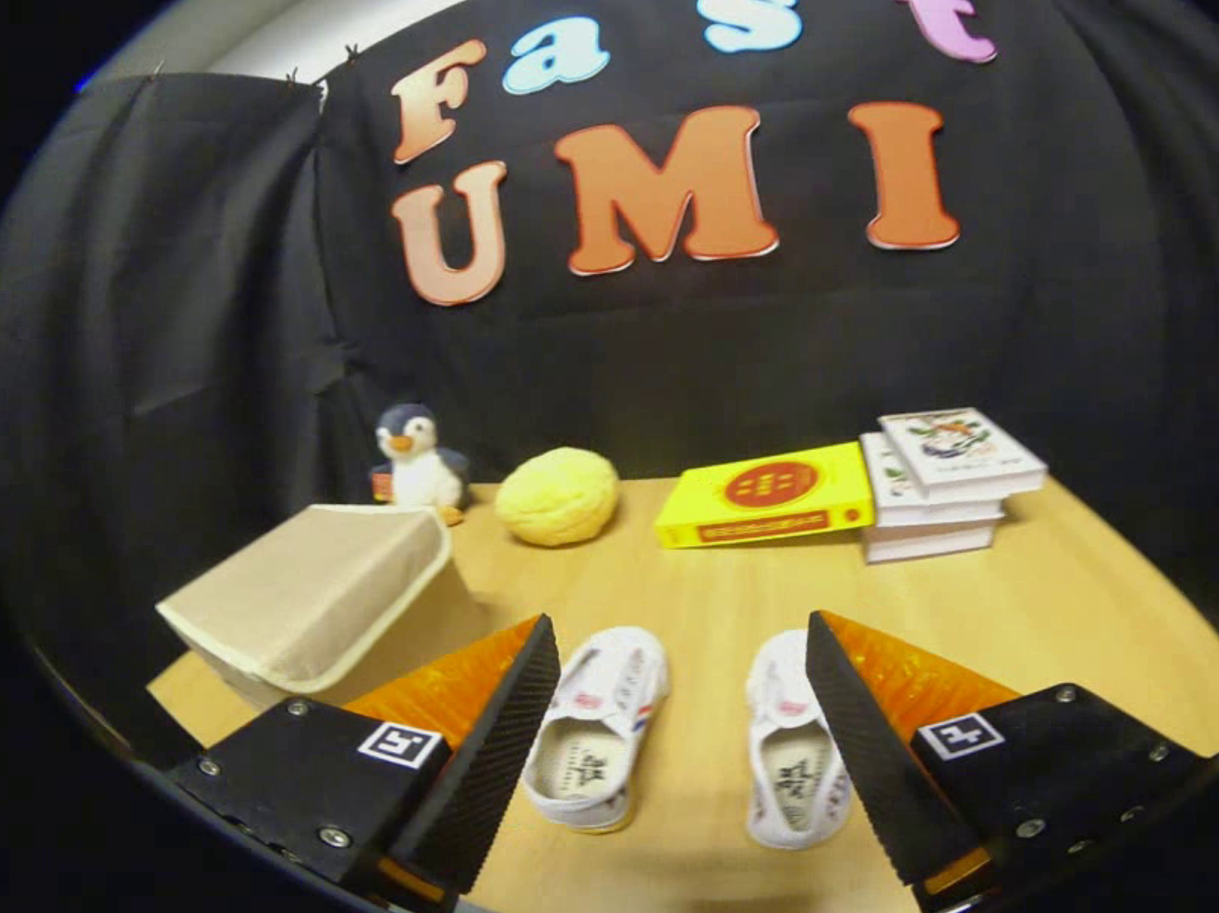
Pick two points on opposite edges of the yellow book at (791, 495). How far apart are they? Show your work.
Real size ≈ 27.5 cm
Opposite edges: (657, 518), (868, 482)
Apparent size = sqrt((868 - 657)^2 + (518 - 482)^2) = 214 px
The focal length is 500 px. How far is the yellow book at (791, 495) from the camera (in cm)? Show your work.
Depth = focal length * real size / apparent size = 500 * 27.5 / 214 = 64.3 cm
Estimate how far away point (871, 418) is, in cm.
82.9
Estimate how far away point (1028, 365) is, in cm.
73.7
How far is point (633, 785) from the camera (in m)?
0.261
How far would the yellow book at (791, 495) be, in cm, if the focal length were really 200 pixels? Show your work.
Depth = focal length * real size / apparent size = 200 * 27.5 / 214 = 25.7 cm
